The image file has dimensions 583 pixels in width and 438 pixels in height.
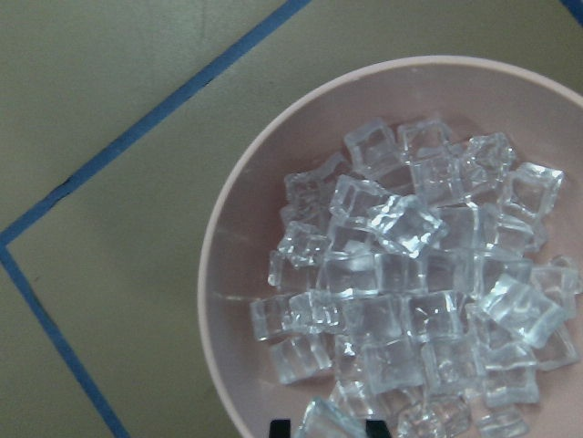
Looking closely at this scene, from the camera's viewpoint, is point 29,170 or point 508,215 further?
point 29,170

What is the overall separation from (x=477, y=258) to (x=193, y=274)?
0.579 feet

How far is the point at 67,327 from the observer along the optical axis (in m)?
0.294

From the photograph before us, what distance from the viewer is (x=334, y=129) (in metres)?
0.213

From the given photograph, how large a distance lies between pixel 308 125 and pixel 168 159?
0.129 m

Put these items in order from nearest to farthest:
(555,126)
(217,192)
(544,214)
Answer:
(555,126)
(544,214)
(217,192)

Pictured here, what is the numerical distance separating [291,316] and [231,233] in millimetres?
57

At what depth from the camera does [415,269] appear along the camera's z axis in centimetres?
20.7

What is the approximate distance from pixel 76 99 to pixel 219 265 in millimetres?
189

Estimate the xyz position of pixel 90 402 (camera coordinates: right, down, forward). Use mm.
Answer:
(-140, 128, 291)

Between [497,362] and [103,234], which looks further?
[103,234]

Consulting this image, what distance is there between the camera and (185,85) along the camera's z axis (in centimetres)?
28.6

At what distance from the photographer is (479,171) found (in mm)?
215

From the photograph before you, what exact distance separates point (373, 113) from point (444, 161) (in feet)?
0.145

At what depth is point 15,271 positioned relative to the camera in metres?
0.299

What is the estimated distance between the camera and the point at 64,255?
29.5cm

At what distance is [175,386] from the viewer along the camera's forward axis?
0.932ft

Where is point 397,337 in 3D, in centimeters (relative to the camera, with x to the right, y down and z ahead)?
(5.1, 5.8, 20.5)

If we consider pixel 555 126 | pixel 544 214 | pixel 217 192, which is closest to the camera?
pixel 555 126

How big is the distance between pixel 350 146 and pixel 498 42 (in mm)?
129

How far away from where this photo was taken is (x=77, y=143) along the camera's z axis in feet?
0.967

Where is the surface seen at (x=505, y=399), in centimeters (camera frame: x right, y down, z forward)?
(10.3, 8.8, 20.3)

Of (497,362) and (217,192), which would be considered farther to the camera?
(217,192)
